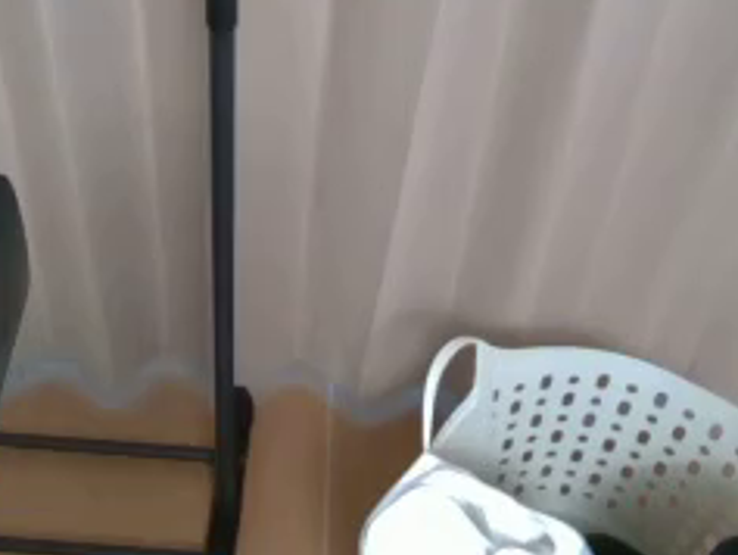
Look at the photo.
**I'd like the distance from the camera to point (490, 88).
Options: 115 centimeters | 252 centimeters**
115 centimeters

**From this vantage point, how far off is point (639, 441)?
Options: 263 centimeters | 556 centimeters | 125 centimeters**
125 centimeters

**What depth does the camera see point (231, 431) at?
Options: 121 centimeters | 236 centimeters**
121 centimeters

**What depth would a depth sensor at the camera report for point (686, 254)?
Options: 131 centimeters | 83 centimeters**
131 centimeters

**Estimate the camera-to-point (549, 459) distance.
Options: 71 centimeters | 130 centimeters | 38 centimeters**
130 centimeters

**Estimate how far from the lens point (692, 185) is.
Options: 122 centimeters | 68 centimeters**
122 centimeters

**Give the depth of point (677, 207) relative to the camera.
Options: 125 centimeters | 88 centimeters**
125 centimeters

